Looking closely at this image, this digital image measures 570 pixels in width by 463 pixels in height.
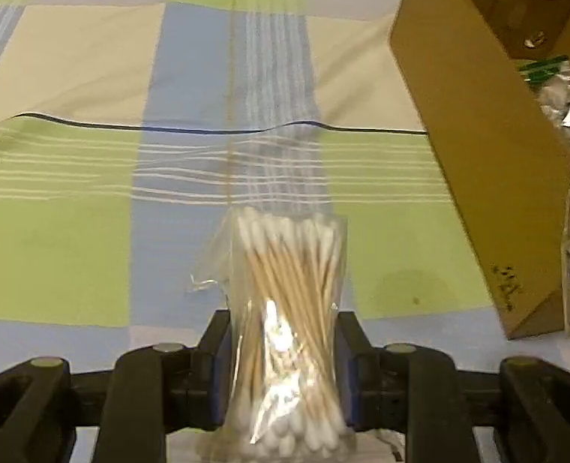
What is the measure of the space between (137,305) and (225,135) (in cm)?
16.3

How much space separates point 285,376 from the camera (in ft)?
0.441

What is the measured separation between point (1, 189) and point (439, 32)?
1.218 feet

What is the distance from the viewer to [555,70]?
0.440 meters

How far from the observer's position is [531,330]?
1.194 ft

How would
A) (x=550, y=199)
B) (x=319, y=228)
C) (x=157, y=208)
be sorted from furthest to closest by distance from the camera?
(x=157, y=208) → (x=550, y=199) → (x=319, y=228)

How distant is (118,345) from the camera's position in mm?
322

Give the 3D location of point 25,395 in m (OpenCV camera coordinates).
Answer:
(-0.043, 0.028, 0.083)

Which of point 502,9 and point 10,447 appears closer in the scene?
point 10,447

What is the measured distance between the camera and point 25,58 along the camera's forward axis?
0.449 m

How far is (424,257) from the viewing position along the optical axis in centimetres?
40.6

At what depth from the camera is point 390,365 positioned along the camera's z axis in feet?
0.353

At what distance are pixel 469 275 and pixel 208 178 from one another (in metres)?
0.208

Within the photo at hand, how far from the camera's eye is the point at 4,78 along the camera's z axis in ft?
1.412

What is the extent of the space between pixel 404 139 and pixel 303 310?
0.362 meters

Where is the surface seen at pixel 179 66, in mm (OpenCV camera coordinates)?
(-94, -146, 478)

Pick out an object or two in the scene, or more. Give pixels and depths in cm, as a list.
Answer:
- checked tablecloth (41, 179): 38.1 cm
- open cardboard box (461, 89): 41.7 cm

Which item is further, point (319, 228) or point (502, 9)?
point (502, 9)
